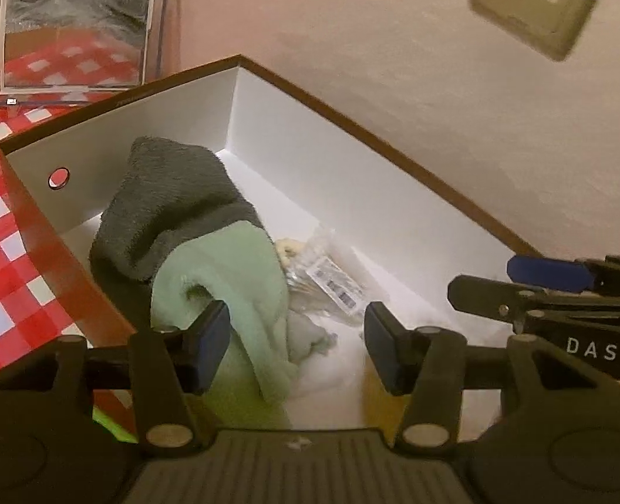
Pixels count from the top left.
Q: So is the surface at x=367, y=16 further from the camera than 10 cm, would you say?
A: yes
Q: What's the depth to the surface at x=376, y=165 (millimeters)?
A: Approximately 354 mm.
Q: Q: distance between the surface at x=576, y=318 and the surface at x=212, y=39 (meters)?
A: It's about 0.453 m.
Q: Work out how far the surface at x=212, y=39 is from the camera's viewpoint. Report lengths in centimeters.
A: About 44.4 cm.
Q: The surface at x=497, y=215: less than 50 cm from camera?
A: yes
